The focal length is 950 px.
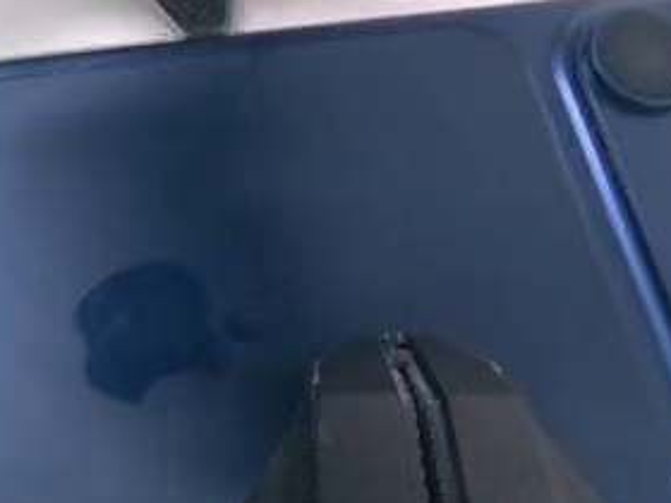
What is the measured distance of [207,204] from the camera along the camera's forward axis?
11.2 centimetres

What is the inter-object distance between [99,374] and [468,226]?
48mm

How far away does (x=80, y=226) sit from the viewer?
10.8 centimetres

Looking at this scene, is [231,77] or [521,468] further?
[231,77]

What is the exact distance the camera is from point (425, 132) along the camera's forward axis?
123 mm

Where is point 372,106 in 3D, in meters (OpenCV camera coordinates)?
(0.005, -0.019, 0.123)

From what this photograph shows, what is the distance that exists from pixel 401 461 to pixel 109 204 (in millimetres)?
55

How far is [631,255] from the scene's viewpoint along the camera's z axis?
0.397ft

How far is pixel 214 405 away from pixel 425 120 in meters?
0.047

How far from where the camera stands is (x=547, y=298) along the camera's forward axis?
4.57 inches

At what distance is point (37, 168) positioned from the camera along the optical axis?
11.0 cm

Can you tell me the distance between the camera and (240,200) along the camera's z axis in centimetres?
11.3

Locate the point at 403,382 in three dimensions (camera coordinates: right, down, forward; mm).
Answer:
(6, 11, 82)

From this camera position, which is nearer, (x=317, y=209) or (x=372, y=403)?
(x=372, y=403)

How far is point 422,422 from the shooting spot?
7.4cm

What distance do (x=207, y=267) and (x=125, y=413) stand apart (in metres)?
0.019

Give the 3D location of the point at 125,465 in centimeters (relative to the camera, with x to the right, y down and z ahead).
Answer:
(-2.2, 2.2, 9.7)

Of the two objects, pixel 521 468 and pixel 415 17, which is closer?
pixel 521 468

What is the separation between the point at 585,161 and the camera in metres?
0.126

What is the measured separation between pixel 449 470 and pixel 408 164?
2.29 inches
